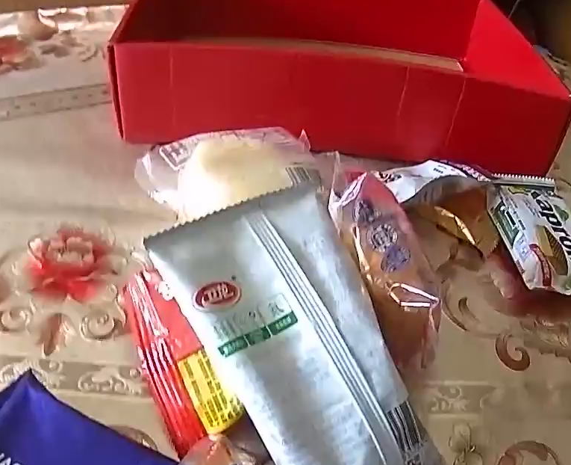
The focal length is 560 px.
- distance point [132, 75] and point [252, 396]
[cm]
= 21
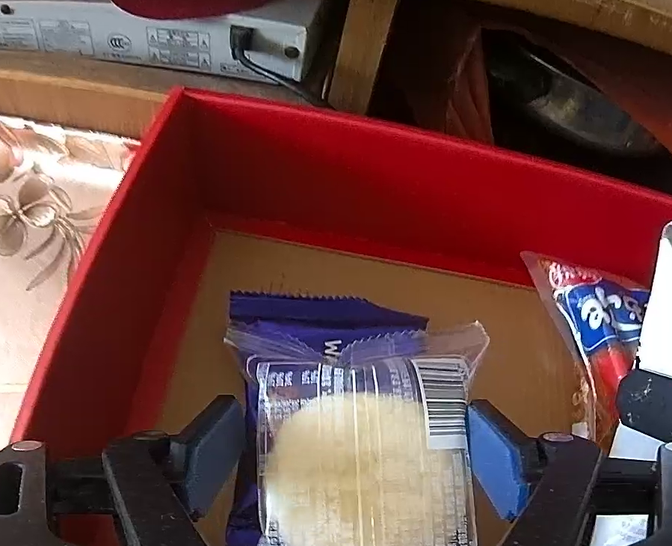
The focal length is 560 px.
- distance point [470, 4] and point [90, 417]
[cm]
= 27
